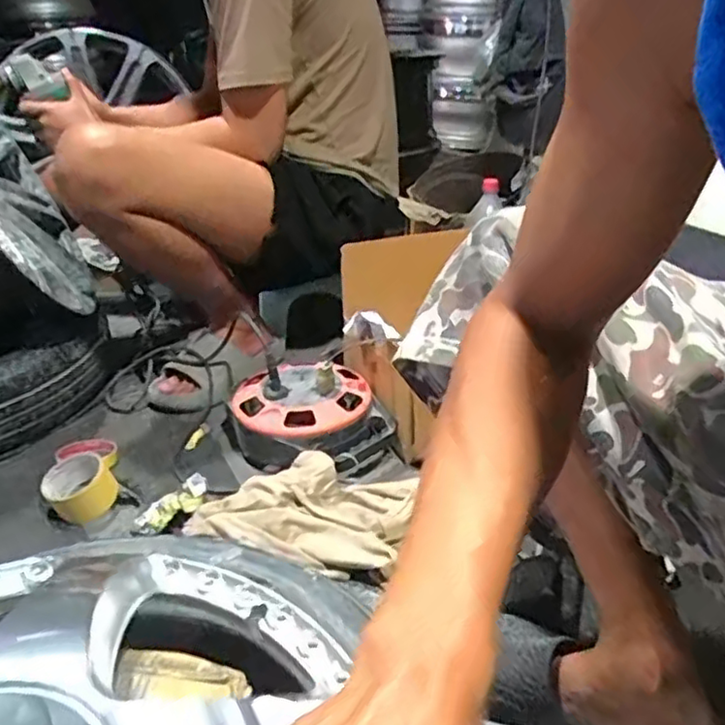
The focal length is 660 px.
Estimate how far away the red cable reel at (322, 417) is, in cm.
98.0
